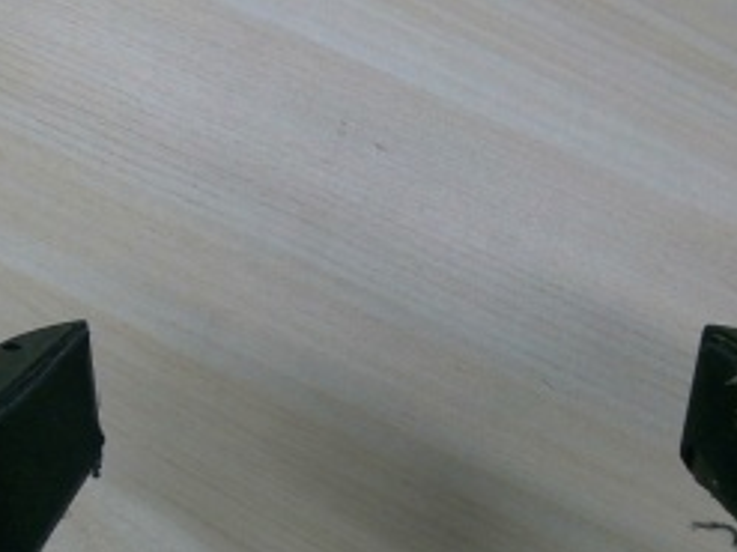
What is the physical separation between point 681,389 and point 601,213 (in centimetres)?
4.3

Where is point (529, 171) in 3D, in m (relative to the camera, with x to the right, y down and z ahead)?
(0.037, -0.024, 0.155)

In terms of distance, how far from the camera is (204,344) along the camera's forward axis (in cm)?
14.1

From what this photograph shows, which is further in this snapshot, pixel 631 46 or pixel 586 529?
pixel 631 46

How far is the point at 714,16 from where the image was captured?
169 millimetres

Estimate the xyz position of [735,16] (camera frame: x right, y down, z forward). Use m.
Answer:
(0.091, -0.064, 0.169)

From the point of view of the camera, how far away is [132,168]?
150mm

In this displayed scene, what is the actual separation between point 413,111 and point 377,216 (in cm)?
2.8

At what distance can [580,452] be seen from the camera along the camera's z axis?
140mm

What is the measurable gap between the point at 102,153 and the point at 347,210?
0.194 ft

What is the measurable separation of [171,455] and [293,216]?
2.34 inches

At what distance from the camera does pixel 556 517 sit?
0.137 metres

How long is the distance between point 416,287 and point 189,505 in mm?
68

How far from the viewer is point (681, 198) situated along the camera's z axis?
0.156 meters

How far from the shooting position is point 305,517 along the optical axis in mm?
133

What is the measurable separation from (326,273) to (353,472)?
44 millimetres

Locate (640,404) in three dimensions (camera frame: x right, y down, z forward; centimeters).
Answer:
(5.9, 2.8, 14.4)

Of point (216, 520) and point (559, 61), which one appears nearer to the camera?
point (216, 520)

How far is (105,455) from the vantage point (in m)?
0.133

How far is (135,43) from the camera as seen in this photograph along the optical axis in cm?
15.8

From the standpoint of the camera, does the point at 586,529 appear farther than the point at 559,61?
No
